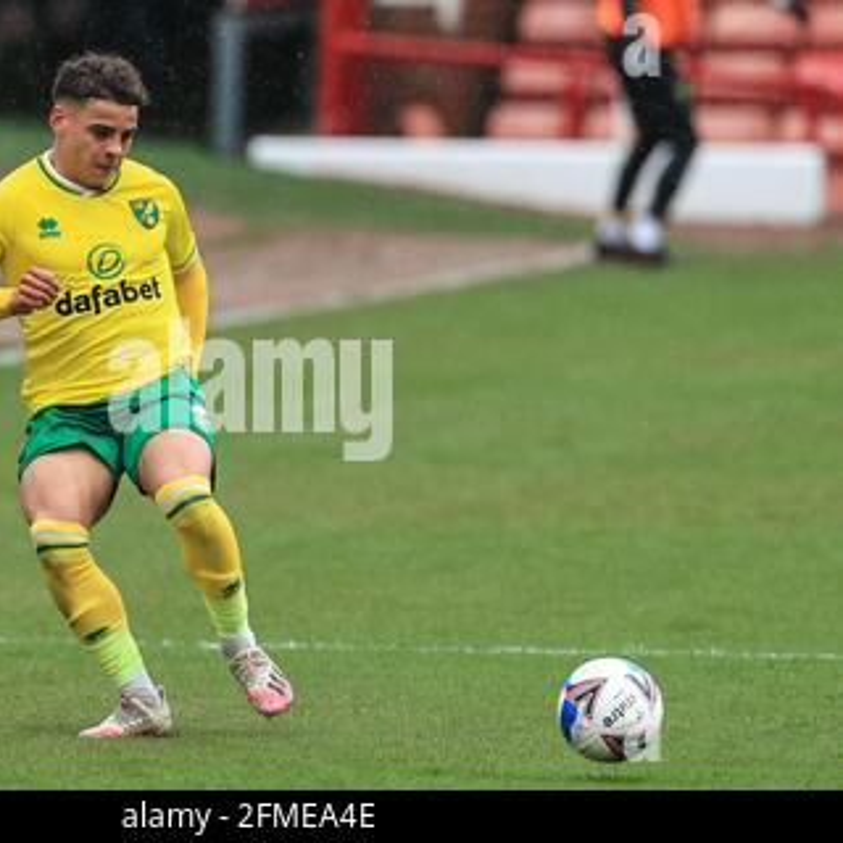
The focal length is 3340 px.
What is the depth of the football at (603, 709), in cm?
899.2
